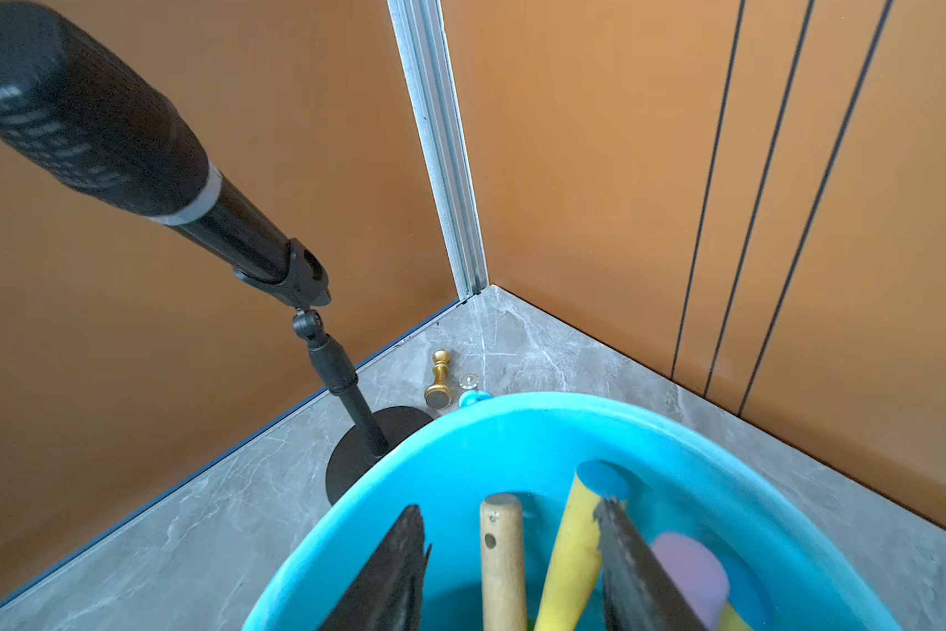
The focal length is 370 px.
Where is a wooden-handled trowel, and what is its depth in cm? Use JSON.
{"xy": [503, 561], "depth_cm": 18.7}
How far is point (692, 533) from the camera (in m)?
0.160
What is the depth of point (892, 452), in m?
0.296
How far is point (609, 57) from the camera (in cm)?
31.2
